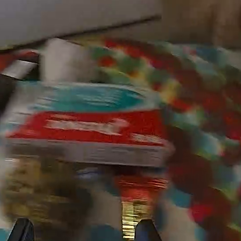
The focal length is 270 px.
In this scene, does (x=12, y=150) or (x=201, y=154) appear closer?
(x=12, y=150)

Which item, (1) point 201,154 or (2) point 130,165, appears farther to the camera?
(1) point 201,154

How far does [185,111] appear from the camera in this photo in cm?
22.1

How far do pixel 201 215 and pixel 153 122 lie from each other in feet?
0.23

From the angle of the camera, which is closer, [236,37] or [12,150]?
[12,150]

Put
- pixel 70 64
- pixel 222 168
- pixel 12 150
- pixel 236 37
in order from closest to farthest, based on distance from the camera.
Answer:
1. pixel 12 150
2. pixel 222 168
3. pixel 70 64
4. pixel 236 37

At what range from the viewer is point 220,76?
0.819ft

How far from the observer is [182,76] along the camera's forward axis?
0.25m

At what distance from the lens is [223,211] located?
17.3 cm

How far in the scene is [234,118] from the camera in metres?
0.22

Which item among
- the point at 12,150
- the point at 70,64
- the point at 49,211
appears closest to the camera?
the point at 49,211

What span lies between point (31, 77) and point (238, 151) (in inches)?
7.55

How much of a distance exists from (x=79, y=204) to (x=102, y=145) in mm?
38

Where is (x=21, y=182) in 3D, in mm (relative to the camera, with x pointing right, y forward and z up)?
(-56, 144, -34)

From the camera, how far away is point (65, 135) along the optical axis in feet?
0.53

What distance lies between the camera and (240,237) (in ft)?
0.53

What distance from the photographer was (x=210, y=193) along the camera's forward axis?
181mm

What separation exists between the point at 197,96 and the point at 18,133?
0.503 ft

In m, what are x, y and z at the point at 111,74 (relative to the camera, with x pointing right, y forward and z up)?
(-0.008, 0.260, 0.045)

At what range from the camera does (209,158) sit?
19.7cm

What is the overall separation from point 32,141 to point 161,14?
183mm

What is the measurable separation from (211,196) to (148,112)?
7.4 cm

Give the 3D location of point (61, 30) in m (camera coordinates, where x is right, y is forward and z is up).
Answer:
(-0.065, 0.297, 0.105)
